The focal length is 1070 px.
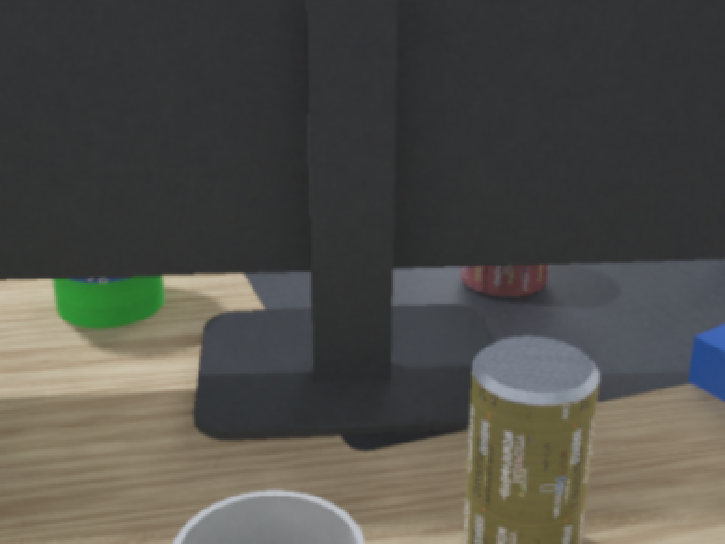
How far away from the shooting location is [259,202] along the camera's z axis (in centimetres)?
72.1

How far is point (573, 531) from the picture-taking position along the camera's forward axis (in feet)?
1.89

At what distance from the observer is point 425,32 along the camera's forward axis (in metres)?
0.68

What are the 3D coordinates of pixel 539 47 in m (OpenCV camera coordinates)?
(0.115, -0.146, 0.689)

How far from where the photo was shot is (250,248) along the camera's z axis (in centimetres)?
73.5

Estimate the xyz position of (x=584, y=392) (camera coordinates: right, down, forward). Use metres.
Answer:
(0.112, 0.060, 0.539)

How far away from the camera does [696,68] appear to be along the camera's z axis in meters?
0.70

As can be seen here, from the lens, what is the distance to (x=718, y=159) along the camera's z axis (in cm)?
73.2

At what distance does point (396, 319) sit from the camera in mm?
839

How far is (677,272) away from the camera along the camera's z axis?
940mm

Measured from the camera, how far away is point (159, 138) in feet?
2.28
